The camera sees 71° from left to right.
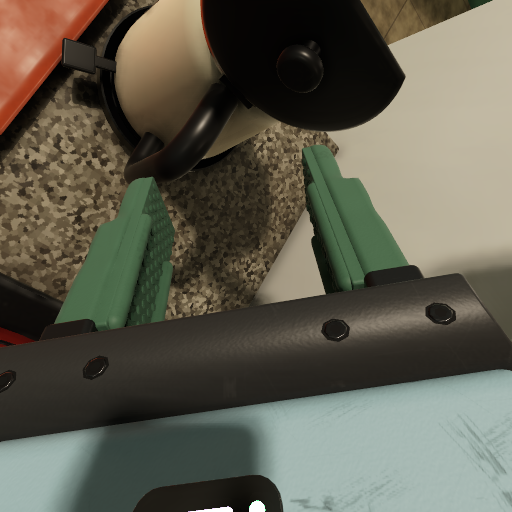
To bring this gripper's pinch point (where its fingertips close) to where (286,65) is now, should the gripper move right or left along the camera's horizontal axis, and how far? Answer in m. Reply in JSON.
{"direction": "right", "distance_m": 0.024}

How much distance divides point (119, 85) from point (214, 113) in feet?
0.560

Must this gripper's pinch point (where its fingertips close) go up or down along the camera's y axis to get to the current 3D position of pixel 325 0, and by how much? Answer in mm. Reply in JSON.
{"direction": "up", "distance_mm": 89}

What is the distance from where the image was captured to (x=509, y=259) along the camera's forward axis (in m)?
0.312

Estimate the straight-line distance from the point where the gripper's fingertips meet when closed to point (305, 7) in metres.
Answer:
0.097

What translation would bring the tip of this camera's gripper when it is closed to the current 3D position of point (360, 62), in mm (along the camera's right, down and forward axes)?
(62, -71, 32)

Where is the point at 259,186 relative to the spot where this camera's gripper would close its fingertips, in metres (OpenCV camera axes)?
(0.014, -0.073, 0.369)

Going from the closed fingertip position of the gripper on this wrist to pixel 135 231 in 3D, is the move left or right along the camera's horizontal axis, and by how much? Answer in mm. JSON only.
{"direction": "left", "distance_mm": 29}

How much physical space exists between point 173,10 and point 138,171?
12.1cm

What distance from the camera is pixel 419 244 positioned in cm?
38.6

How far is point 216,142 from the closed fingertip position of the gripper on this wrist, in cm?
21.6

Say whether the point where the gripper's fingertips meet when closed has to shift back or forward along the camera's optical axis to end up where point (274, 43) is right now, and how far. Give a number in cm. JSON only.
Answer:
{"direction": "forward", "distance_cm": 4.0}

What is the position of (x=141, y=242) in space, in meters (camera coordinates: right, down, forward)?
(-0.036, -0.004, 0.112)

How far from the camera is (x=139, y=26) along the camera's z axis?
12.74 inches

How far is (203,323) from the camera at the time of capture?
0.068m

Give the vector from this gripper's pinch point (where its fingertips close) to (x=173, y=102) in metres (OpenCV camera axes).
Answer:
(-0.061, -0.103, 0.155)

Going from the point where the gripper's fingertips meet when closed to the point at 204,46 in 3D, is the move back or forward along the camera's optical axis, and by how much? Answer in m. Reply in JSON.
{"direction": "forward", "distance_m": 0.092}

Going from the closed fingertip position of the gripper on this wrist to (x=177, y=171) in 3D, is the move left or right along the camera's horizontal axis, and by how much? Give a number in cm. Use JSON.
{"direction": "left", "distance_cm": 4.7}

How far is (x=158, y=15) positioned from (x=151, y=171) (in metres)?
0.127

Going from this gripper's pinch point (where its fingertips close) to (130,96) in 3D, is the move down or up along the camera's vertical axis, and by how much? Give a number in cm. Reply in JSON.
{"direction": "up", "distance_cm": 12.8}
